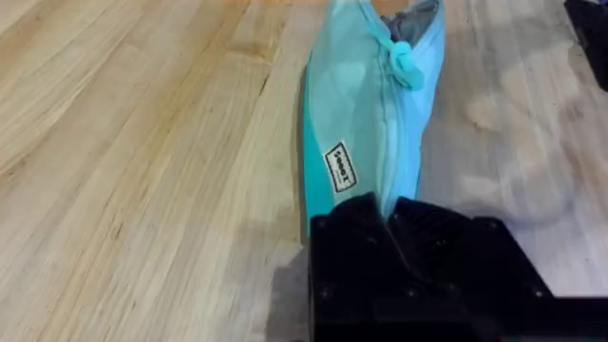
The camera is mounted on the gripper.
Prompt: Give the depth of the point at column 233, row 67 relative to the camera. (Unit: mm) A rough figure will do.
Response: 327 millimetres

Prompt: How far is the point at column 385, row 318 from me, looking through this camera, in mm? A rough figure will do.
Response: 90 millimetres

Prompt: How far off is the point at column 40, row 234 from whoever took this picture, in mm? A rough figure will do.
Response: 218 millimetres

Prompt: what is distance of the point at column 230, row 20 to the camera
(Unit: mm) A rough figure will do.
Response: 363 millimetres

